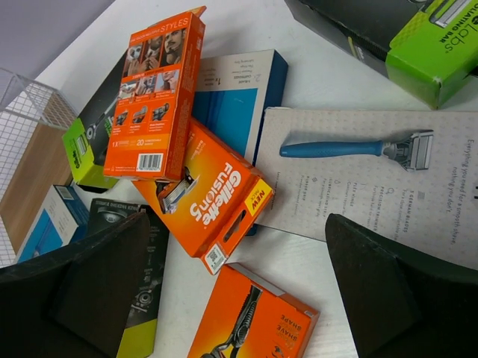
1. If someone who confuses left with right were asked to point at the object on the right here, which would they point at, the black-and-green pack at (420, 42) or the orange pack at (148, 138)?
The orange pack
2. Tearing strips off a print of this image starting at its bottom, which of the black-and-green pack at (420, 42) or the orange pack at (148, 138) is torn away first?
The orange pack
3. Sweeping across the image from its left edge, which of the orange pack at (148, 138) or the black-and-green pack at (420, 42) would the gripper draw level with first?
The orange pack
